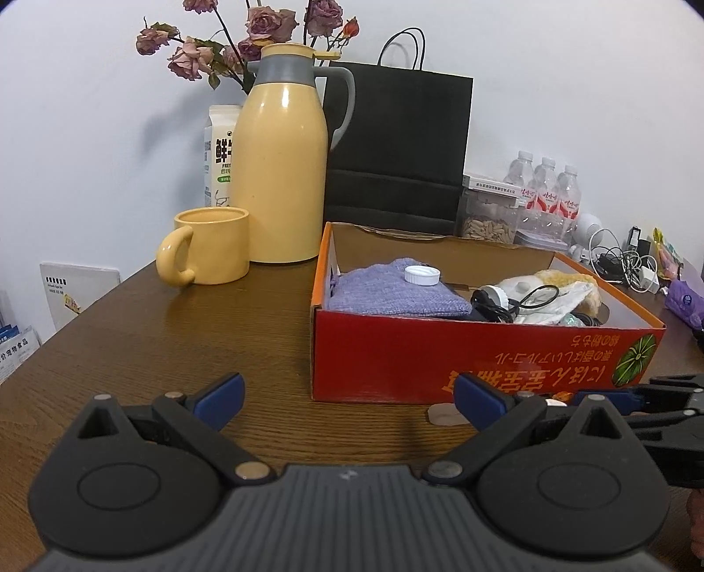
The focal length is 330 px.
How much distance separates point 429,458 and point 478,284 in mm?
301

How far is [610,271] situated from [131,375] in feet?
2.934

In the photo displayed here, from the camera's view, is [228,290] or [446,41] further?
[446,41]

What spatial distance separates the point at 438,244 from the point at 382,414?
0.257 meters

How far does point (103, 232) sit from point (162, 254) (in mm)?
647

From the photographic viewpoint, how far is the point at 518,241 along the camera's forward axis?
575mm

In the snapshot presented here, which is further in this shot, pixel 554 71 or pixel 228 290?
pixel 554 71

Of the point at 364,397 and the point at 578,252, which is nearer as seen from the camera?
the point at 364,397

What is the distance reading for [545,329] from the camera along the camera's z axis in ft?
0.620

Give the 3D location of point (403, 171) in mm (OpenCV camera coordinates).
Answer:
(92, -210, 531)

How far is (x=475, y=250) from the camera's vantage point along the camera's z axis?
0.406 m

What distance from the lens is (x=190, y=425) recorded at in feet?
0.242

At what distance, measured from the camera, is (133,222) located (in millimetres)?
696

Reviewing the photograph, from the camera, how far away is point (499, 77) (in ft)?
1.755

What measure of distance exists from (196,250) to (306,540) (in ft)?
1.170

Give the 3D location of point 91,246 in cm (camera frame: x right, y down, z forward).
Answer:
(-74.3, -13.6, 72.4)

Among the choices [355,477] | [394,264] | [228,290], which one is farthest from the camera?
[228,290]

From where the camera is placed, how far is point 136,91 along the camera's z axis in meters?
0.561

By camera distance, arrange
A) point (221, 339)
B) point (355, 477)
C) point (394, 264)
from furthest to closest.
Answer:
point (394, 264), point (221, 339), point (355, 477)

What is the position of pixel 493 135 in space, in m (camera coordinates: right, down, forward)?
(0.302, -0.335, 0.592)

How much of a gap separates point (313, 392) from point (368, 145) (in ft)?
1.475

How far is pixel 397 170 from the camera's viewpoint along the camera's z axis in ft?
1.745

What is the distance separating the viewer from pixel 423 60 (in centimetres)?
53.4
